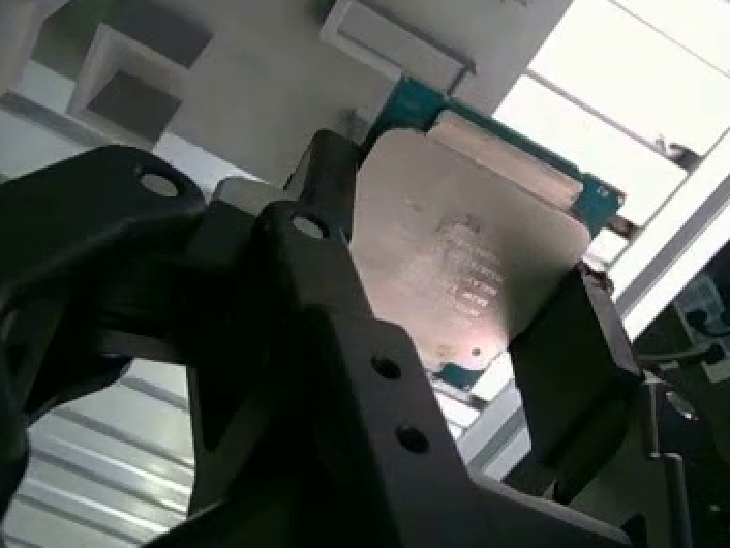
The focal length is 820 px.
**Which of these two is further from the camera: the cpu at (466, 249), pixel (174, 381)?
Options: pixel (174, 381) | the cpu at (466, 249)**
pixel (174, 381)

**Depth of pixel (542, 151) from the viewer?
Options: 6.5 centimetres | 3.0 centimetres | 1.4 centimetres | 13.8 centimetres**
13.8 centimetres

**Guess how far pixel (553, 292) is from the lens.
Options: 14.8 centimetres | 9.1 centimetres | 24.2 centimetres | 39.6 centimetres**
14.8 centimetres

